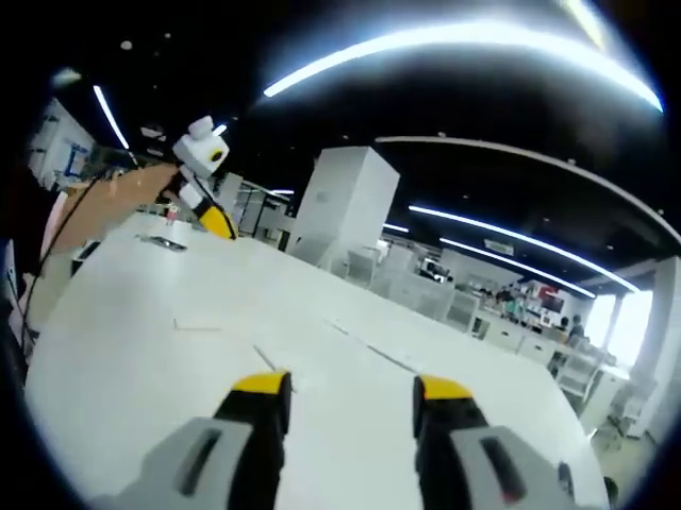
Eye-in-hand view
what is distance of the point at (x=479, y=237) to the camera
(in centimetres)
452.8
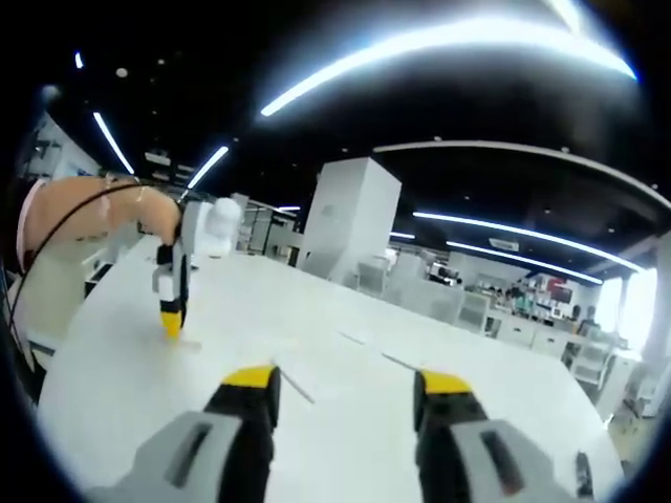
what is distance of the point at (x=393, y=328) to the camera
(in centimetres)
65.9
